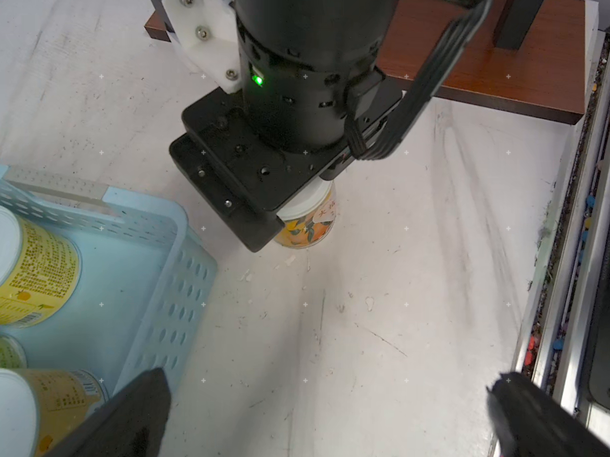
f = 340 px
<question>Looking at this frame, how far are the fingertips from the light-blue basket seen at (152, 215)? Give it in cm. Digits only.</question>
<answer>17.9</answer>
